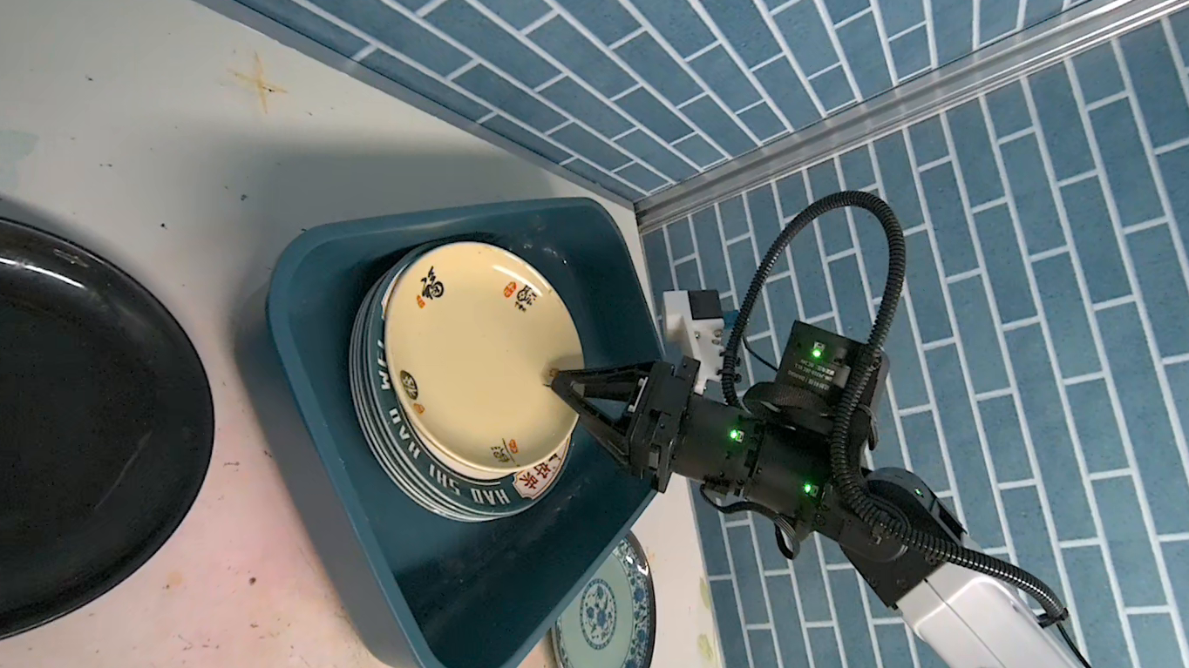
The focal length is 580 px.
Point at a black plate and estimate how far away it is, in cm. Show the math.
Position in the image: (38, 425)
Endpoints: (37, 230), (37, 624)
Size in pixels = 624 − 230 = 394 px
Physical size ≈ 14.4 cm
Depth = focal length × physical size ÷ size in pixels = 580 × 14.4 ÷ 394 = 21.2 cm
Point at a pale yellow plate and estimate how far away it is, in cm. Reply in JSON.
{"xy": [480, 330], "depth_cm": 41.4}
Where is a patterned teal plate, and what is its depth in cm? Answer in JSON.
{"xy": [608, 624], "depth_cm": 53.2}
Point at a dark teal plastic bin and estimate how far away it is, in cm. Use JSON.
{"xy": [451, 591], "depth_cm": 39.0}
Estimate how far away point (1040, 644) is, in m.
0.327
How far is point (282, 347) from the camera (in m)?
0.262
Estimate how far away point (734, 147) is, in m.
0.725
